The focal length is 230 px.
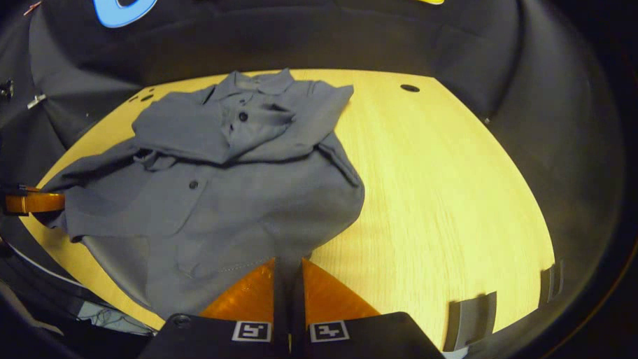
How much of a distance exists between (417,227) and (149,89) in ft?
3.161

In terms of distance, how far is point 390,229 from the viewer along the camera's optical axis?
0.798ft

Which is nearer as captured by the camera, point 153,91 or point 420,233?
point 420,233

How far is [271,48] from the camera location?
21.40 inches

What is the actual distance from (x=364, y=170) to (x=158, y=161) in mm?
334

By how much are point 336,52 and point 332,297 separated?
26.70 inches

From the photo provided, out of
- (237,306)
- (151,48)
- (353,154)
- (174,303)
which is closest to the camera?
(237,306)

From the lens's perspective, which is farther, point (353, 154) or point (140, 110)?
point (140, 110)

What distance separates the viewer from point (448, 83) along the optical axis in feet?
1.996

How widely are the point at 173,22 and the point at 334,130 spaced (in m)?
0.610

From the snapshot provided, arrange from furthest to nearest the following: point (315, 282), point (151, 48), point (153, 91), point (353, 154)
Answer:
point (153, 91)
point (151, 48)
point (353, 154)
point (315, 282)

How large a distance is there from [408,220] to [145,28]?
2.873 feet

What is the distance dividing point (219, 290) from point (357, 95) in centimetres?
51.1

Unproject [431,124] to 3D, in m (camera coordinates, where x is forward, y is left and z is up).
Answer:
(0.410, -0.236, 0.123)

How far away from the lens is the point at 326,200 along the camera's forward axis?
27.5 cm

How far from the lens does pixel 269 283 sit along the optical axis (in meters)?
0.112

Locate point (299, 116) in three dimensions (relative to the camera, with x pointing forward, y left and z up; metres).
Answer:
(0.376, 0.033, 0.125)

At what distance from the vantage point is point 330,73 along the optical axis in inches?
23.95

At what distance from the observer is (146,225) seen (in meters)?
0.235

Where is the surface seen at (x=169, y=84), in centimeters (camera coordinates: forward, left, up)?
(63.2, 55.2, 40.6)

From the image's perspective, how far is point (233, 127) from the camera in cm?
30.2

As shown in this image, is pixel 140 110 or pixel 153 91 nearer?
pixel 140 110

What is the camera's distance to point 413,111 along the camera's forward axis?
1.467 feet
